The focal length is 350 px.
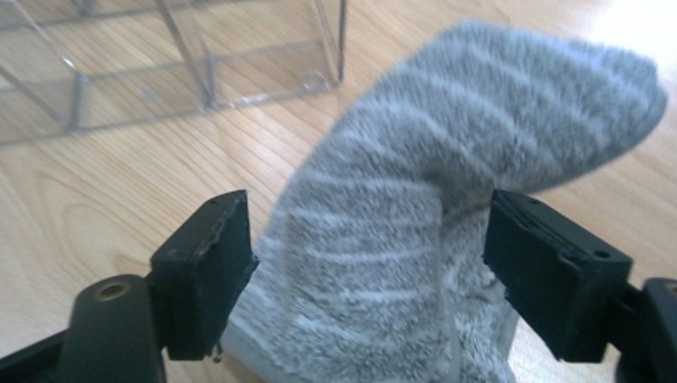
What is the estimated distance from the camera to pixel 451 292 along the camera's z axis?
0.476ft

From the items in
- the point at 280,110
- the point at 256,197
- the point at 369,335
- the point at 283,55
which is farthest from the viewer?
the point at 283,55

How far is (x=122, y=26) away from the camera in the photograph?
9.47 inches

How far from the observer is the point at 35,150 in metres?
0.196

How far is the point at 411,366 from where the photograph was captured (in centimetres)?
11.1

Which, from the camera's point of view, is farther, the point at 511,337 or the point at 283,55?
the point at 283,55

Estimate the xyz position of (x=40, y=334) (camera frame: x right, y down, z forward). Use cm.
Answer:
(-13.3, 6.4, 15.4)

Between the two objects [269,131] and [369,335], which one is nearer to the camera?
[369,335]

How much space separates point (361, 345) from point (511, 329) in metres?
0.074

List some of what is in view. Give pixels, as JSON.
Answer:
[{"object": "grey striped sock", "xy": [446, 264]}]

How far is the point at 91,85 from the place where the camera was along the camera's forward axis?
21.7 cm

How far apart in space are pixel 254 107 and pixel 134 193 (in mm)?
82

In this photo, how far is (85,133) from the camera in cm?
20.2

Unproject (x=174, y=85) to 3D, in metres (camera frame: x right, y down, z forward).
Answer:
(-0.103, -0.067, 0.218)

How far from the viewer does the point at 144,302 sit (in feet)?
0.191

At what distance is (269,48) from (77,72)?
0.124 m

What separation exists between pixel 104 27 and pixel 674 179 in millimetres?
370

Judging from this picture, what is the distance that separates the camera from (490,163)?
0.117 meters
